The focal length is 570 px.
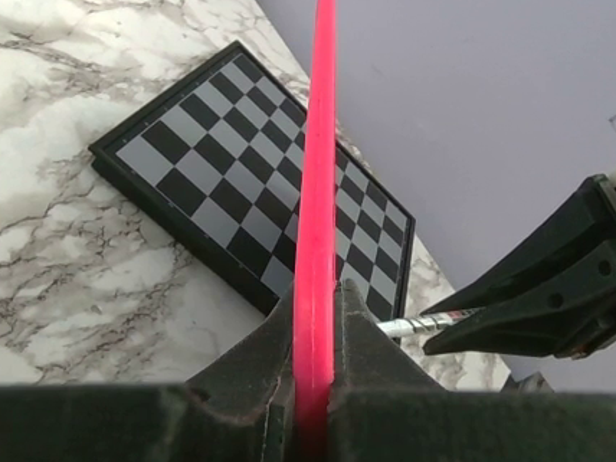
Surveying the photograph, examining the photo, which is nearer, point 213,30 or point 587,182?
point 587,182

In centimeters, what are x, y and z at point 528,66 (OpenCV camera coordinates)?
(28.4, -21.1, 69.9)

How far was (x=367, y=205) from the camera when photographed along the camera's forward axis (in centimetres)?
66.4

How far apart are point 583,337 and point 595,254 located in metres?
0.06

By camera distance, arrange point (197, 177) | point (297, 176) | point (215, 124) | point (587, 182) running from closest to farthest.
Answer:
point (587, 182) < point (197, 177) < point (215, 124) < point (297, 176)

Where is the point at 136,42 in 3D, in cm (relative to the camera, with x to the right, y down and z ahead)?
(-16.7, -18.3, 55.7)

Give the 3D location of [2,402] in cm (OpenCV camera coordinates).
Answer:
(-1.9, 1.1, 3.6)

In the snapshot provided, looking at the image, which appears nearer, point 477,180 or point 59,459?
point 59,459

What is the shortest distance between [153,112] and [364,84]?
420mm

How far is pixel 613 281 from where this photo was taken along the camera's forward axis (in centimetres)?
25.8

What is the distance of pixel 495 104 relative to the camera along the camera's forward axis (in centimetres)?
72.8

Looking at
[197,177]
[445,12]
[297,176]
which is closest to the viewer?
[197,177]

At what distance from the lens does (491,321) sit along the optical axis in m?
0.30

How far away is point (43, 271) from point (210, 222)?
0.13 meters

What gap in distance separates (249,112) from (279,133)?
4.1 cm

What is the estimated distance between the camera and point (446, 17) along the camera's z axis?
29.20 inches

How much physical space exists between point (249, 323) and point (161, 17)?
36.2 cm

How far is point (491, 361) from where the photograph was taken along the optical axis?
0.71 meters

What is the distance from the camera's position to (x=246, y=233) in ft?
1.56

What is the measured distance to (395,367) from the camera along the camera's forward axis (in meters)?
0.09

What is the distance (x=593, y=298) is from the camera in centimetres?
27.1

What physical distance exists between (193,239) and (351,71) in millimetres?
486

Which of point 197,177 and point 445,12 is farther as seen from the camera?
point 445,12
